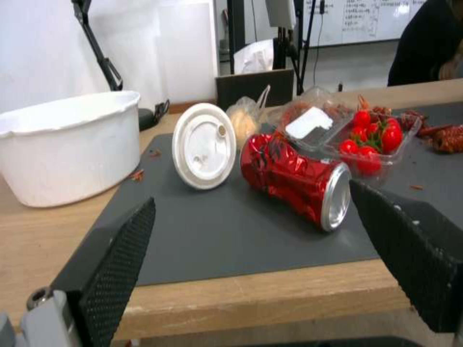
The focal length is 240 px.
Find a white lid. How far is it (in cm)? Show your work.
Location: (203, 140)
Opposite edges: (172, 146), (236, 146)
Size in pixels = 236 - 172 = 64 px
True size ~ 8.7 cm
Distance from the camera = focal length * true size / size in pixels = 240 * 8.7 / 64 = 32.6 cm
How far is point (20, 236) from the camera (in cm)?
29.5
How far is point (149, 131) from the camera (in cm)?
61.1
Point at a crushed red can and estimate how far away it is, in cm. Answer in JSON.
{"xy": [314, 186], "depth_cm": 23.0}
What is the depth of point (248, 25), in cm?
240.9
